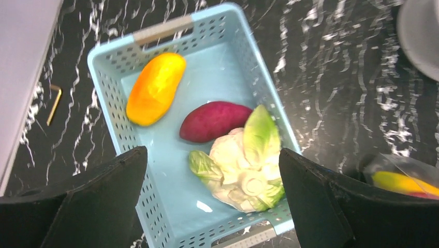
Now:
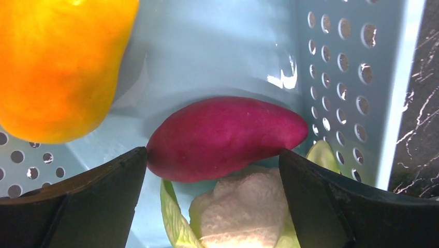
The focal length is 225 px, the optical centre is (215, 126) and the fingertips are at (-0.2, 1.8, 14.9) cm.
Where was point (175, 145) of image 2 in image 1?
[195, 123]
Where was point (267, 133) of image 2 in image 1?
[236, 114]
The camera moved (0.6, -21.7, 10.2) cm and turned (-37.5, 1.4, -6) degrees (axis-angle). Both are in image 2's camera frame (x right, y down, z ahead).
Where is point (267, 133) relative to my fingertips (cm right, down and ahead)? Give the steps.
Match in image 1: (236, 114)
Lens distortion: small
With the camera's turn undone = (236, 114) rotated by (37.5, -1.4, 6) degrees = (247, -63)
Parallax in y = -63 - 133 = -196 px
Pixels from centre = -63 - 126 = -189 px
Depth = (focal length * move down - pixels from centre * move ahead) / parallax = (225 * (-21.7) - (-189) * 10.2) / (-196) = (-4882.5 - (-1927.8)) / (-196) = -2954.7 / (-196) = 15.1 cm
Right of the camera = (x - centre x) * depth / focal length = (267 - 215) * 15.1 / 225 = 3.5 cm
Down from the camera = (y - centre y) * depth / focal length = (133 - 126) * 15.1 / 225 = 0.5 cm
Offset = (right, down, depth) - fingertips = (3.5, 0.5, 15.1) - (-0.2, 1.8, 14.9) = (3.7, -1.3, 0.2) cm
Between the fingers? maybe
